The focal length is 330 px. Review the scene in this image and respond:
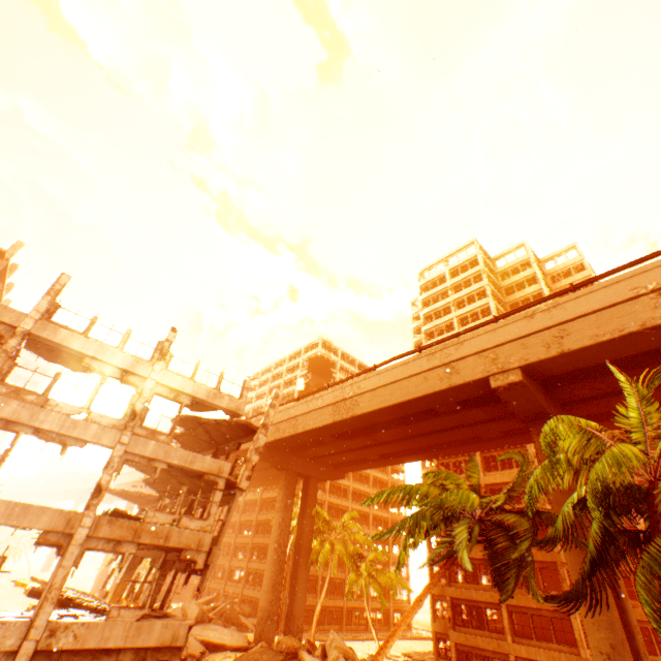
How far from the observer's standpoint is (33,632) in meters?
10.2

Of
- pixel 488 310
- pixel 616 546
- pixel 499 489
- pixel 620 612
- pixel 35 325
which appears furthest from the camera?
pixel 488 310

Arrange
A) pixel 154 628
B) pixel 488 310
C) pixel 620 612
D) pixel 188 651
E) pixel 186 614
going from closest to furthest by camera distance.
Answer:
pixel 154 628, pixel 620 612, pixel 188 651, pixel 186 614, pixel 488 310

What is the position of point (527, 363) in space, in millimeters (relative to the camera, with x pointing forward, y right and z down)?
(17156, 10213, 1689)

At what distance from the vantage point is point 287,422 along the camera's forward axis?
30328mm

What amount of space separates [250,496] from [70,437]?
159ft

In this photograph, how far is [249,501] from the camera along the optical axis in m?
54.8

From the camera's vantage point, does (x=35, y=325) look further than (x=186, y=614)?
No

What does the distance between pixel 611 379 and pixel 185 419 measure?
23882 mm

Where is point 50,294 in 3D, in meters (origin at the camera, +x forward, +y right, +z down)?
(13.88, -11.77, -1.50)

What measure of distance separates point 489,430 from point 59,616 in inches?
986

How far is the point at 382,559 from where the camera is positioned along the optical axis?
2756 centimetres

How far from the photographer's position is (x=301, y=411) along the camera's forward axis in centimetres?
2936

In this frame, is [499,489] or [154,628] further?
[499,489]

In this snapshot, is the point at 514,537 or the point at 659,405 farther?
the point at 659,405

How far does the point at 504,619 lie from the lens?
26.3 meters

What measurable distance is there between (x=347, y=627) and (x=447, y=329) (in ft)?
139

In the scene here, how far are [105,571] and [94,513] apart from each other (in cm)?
6114

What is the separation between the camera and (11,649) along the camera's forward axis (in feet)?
32.2

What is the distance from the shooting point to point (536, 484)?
31.3 feet

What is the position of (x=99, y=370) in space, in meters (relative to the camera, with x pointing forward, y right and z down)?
(14.24, -9.95, 1.71)

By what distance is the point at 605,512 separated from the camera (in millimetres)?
9797

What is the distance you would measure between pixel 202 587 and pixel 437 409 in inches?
655
